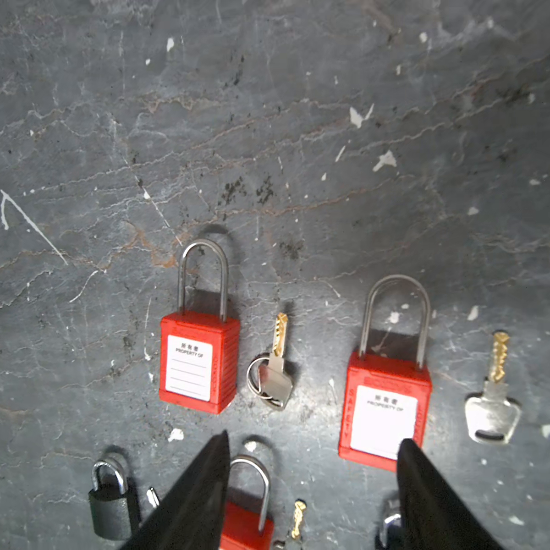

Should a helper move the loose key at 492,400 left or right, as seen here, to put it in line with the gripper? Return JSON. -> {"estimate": "left"}
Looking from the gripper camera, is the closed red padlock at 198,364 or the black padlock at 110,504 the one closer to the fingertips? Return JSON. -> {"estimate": "closed red padlock"}
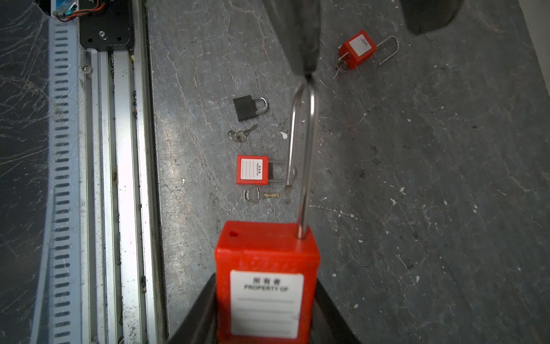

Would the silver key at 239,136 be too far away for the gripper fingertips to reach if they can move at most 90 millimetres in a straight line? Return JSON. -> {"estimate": true}
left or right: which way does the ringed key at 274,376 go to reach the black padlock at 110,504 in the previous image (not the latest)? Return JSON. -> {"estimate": "left"}
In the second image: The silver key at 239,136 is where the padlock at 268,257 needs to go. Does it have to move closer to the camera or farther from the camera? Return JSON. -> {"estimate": "farther"}
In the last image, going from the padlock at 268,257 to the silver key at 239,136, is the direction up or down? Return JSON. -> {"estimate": "up"}
